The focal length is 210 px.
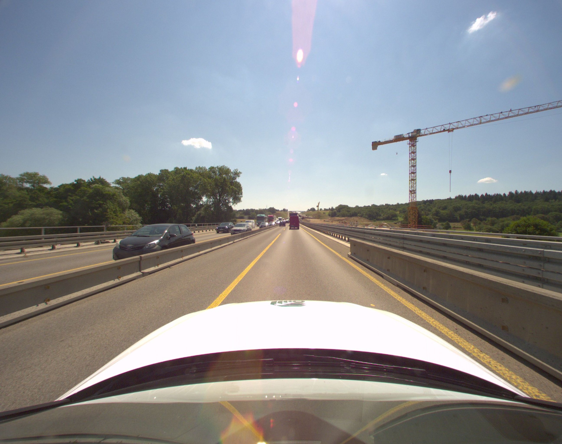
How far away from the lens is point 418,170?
76.3 m

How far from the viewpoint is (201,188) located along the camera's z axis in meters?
71.9

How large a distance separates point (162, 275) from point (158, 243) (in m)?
2.67

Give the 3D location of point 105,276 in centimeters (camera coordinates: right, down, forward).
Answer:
(-417, 127, 489)

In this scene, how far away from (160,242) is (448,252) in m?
9.55

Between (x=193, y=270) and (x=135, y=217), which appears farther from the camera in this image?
(x=135, y=217)

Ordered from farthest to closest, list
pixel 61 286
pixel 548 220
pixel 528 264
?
pixel 548 220
pixel 61 286
pixel 528 264

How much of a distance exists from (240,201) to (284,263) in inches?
2842

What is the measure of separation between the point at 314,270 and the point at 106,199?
74160 millimetres

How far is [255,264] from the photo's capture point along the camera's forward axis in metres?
7.60

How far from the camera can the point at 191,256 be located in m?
8.90

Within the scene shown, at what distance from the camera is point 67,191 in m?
63.7

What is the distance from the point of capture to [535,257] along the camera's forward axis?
11.1 ft

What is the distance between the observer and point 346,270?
6.52 meters

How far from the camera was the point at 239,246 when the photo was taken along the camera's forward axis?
13.2 metres

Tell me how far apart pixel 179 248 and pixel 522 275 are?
9206 millimetres

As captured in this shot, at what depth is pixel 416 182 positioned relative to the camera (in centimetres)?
7676

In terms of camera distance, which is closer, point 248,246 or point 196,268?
point 196,268

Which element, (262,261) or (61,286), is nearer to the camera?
(61,286)

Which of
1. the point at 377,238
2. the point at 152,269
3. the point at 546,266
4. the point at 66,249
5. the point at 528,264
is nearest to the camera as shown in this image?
the point at 546,266

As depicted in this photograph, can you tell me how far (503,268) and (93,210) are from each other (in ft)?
236

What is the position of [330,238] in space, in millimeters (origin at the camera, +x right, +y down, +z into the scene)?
(3931, 1509, 17990)

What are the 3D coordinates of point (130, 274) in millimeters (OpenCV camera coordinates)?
(-4135, 1427, 5629)
